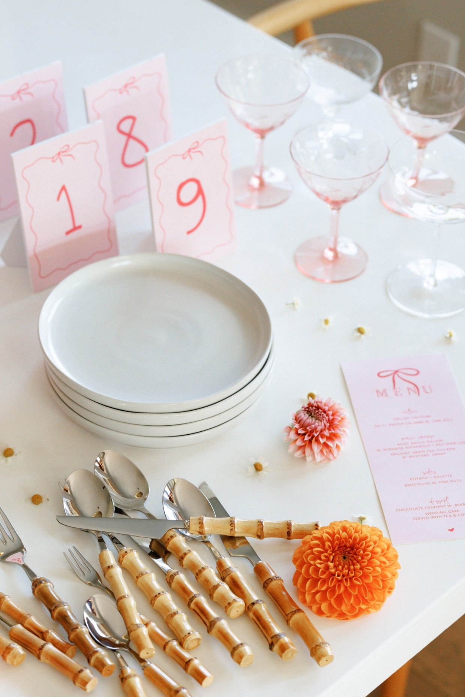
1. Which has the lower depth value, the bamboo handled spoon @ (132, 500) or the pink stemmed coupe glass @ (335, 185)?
The bamboo handled spoon is nearer the lens.
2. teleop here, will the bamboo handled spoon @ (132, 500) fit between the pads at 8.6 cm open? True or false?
True.
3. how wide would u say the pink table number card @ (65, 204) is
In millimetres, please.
90 mm, roughly.
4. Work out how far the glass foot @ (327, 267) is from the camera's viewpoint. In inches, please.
Close to 46.8 in.
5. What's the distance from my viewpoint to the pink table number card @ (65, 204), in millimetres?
Its depth is about 1123 mm.
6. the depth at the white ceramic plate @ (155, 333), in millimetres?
The depth is 1086 mm.
